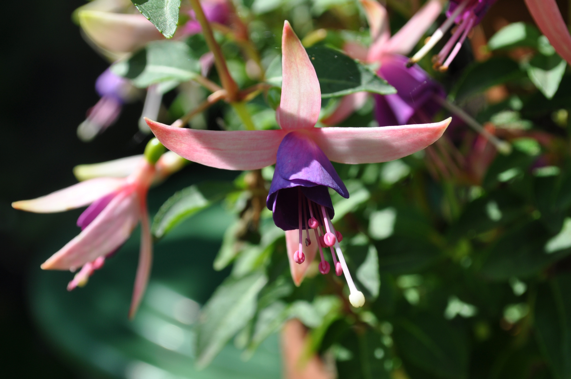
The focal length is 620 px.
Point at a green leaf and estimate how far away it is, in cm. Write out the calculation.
Pixel: (335, 73)
Edges: (270, 63), (395, 90)
Size in pixels = √((395 - 270)² + (90 - 63)²) = 128 px
True size ≈ 2.8 cm
Distance = focal length · true size / size in pixels = 620 · 2.8 / 128 = 13.6 cm
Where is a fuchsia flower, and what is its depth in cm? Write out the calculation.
Pixel: (302, 158)
Edges: (146, 121), (421, 149)
Size in pixels = √((421 - 146)² + (149 - 121)²) = 276 px
True size ≈ 5.9 cm
Distance = focal length · true size / size in pixels = 620 · 5.9 / 276 = 13.3 cm
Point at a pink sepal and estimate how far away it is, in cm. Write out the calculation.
Pixel: (375, 141)
Edges: (320, 146), (443, 132)
Size in pixels = √((443 - 320)² + (146 - 132)²) = 124 px
True size ≈ 2.6 cm
Distance = focal length · true size / size in pixels = 620 · 2.6 / 124 = 13.0 cm
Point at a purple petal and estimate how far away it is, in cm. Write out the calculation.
Pixel: (303, 176)
Edges: (289, 229), (310, 139)
Size in pixels = √((310 - 289)² + (229 - 139)²) = 92 px
True size ≈ 2.0 cm
Distance = focal length · true size / size in pixels = 620 · 2.0 / 92 = 13.5 cm
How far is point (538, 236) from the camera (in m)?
0.183
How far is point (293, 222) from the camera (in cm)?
13.9
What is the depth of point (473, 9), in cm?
13.9
